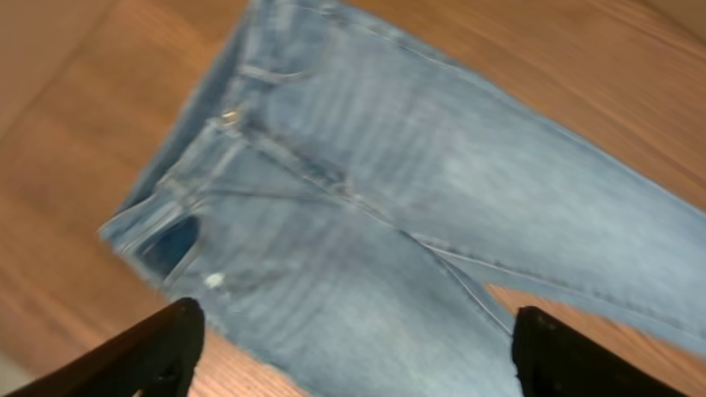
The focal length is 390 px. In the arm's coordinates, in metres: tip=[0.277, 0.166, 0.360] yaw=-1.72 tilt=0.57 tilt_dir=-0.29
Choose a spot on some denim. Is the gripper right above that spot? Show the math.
Denim: at (357, 188)
Where the gripper would land: (331, 245)
Offset right in the picture ≈ 0.031 m
Offset up in the picture ≈ 0.068 m
Picture right, in the arm's axes = (cos(yaw), sin(yaw)) = (cos(-1.72), sin(-1.72)) = (-0.149, -0.989)
Picture up, in the arm's axes = (-sin(yaw), cos(yaw)) = (0.989, -0.149)
Move = offset right × picture right + offset up × picture up = 0.031 × (-0.149, -0.989) + 0.068 × (0.989, -0.149) = (0.063, -0.041) m
New position = tip + move = (0.277, 0.166) + (0.063, -0.041) = (0.340, 0.125) m
Length of the move = √(0.063² + (-0.041)²) = 0.075 m
Lined up (within 0.02 m)? 0.075 ≥ 0.02, so no
